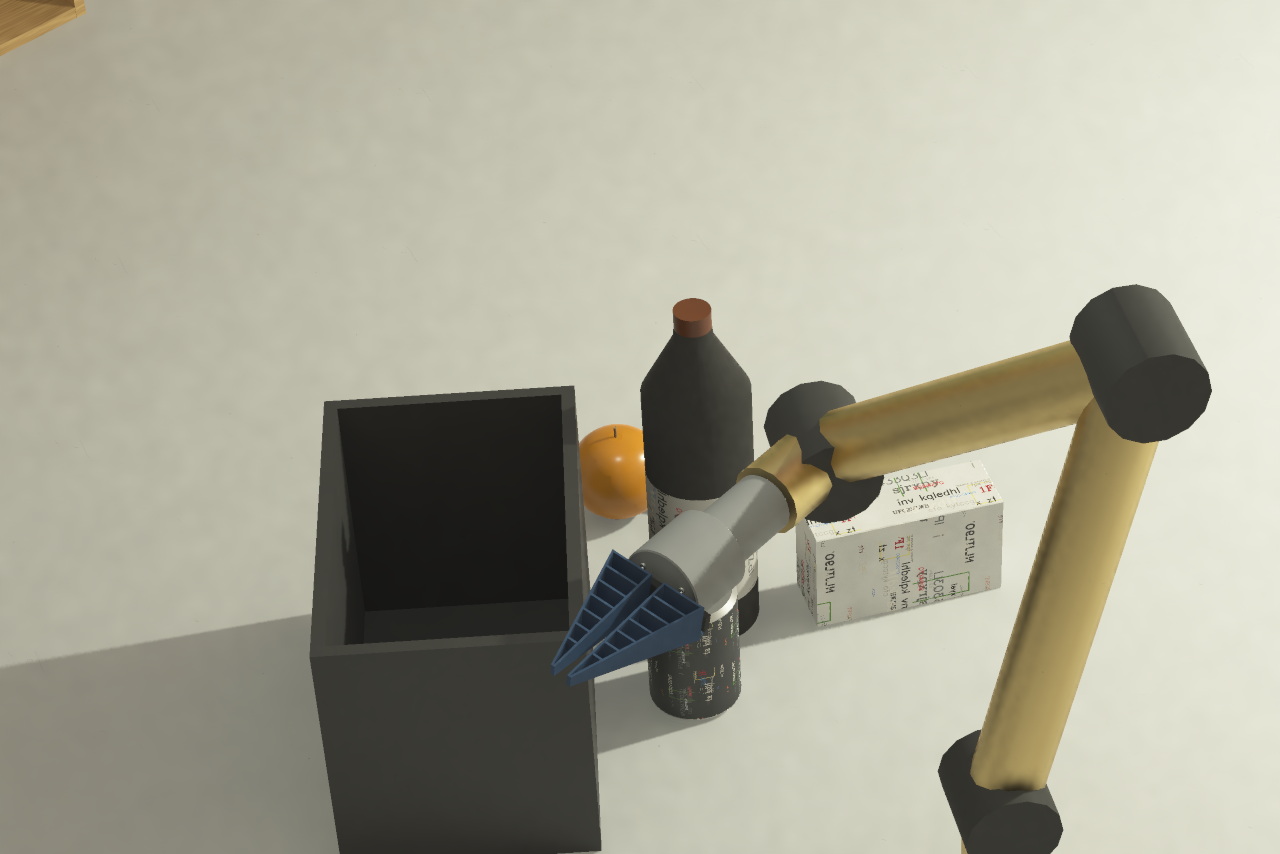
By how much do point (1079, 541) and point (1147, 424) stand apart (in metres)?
0.112

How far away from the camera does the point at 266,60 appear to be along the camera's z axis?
3.410 m

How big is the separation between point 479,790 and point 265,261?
836 millimetres

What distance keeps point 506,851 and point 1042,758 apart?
0.448 m

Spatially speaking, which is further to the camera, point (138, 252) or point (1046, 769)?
point (138, 252)

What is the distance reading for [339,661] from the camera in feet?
7.763

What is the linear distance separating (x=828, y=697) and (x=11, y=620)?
0.694m

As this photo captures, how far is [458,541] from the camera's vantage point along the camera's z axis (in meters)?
2.680

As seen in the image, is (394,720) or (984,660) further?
(984,660)

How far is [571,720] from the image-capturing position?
2.412 meters

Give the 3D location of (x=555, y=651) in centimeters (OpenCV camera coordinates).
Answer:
(-6.1, 16.3, 236.8)

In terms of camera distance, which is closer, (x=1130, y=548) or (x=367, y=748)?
(x=367, y=748)

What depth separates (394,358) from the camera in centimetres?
299.8

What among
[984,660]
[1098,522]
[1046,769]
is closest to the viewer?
[1098,522]

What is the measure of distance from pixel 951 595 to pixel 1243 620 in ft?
0.785

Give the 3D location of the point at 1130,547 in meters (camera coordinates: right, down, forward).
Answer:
(0.413, 0.102, 2.744)

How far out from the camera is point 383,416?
2595mm

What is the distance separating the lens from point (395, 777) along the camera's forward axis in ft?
8.012

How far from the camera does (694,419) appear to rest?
2.529 metres

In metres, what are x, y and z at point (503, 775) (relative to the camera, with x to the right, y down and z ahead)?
(-0.102, 0.262, 2.445)

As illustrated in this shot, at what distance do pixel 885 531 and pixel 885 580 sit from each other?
0.174 feet

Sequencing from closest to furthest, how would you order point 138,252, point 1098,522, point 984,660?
point 1098,522, point 984,660, point 138,252

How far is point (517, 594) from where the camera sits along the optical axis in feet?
8.919
